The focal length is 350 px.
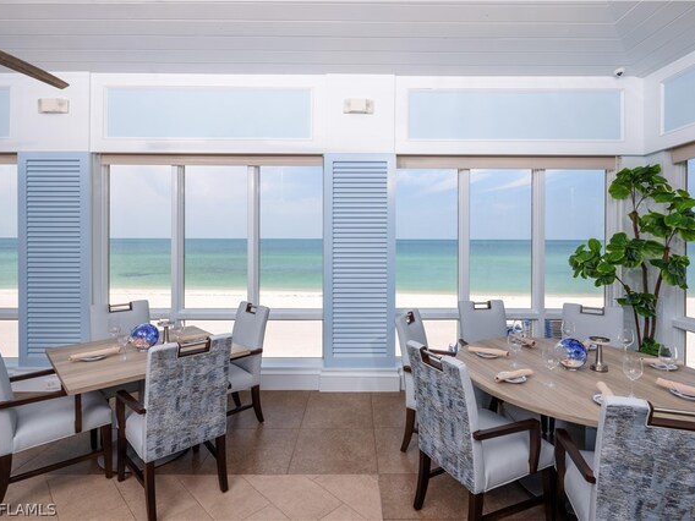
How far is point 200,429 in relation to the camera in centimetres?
189

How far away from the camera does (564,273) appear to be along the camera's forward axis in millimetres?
6056

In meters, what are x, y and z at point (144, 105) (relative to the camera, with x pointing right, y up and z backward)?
(-1.91, 1.46, -3.40)

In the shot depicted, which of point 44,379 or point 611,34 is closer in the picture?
point 611,34

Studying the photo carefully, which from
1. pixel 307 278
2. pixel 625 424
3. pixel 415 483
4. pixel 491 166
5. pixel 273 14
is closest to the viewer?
pixel 625 424

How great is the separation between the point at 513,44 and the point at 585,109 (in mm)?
1089

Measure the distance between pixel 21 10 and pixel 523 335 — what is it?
4.21m

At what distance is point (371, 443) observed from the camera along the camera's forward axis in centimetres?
247

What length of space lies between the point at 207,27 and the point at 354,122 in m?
1.36

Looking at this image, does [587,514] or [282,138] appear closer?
[587,514]

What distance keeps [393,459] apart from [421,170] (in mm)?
2600

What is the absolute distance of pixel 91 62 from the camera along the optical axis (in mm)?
3236

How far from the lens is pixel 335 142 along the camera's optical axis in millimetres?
3307

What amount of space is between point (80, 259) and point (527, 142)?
4.37 m

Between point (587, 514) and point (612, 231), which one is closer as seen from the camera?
point (587, 514)

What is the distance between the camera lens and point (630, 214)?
3.02 metres

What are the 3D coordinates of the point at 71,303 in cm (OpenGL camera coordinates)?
(-259, -41, -342)

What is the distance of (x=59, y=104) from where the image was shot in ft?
11.1

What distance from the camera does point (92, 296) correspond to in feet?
11.3

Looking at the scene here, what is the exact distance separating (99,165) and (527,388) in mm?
4066

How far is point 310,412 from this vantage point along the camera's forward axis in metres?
2.94

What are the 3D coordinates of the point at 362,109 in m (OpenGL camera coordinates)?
(0.15, 1.40, -3.24)

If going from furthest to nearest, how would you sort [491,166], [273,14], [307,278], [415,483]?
[307,278] → [491,166] → [273,14] → [415,483]
